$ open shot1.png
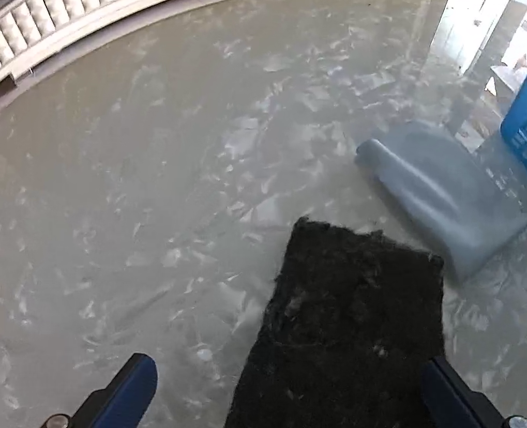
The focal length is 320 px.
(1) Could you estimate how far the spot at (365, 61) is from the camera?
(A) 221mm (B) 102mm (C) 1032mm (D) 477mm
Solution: A
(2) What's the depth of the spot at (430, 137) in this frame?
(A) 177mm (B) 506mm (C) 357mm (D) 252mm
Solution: A
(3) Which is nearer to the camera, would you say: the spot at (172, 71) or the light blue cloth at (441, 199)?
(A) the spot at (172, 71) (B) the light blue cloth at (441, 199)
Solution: B
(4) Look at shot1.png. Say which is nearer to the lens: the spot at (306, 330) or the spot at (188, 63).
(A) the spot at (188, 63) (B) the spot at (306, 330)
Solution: B
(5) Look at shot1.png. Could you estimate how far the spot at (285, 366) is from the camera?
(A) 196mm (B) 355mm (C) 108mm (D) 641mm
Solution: C
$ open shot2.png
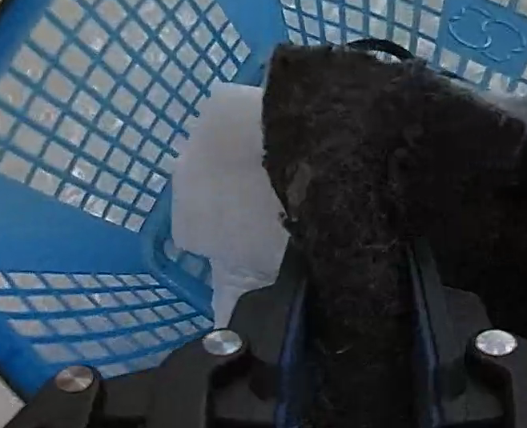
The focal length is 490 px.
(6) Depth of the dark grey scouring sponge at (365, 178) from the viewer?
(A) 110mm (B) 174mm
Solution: A
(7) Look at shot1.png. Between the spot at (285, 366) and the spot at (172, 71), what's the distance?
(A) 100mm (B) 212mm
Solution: B
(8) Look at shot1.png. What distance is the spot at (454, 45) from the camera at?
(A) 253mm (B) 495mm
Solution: A
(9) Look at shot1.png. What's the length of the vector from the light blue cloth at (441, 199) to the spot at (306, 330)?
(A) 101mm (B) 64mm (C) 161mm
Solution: A
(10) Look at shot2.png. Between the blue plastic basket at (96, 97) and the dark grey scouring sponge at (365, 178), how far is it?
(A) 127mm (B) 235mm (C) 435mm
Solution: A
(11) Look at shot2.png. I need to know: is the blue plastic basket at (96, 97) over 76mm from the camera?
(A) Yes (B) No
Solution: A
